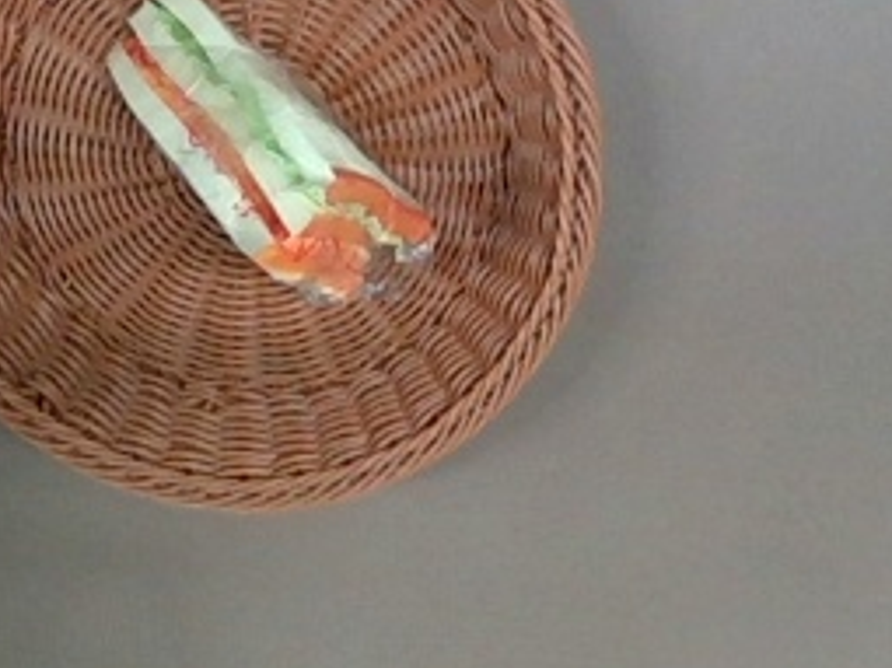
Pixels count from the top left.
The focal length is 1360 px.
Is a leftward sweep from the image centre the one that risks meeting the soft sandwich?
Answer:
yes
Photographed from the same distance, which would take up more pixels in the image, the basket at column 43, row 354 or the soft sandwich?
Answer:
the basket
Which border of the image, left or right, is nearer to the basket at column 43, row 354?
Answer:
left
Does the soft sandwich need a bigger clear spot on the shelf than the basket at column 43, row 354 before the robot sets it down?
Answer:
no
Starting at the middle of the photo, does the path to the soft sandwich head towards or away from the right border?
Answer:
away from
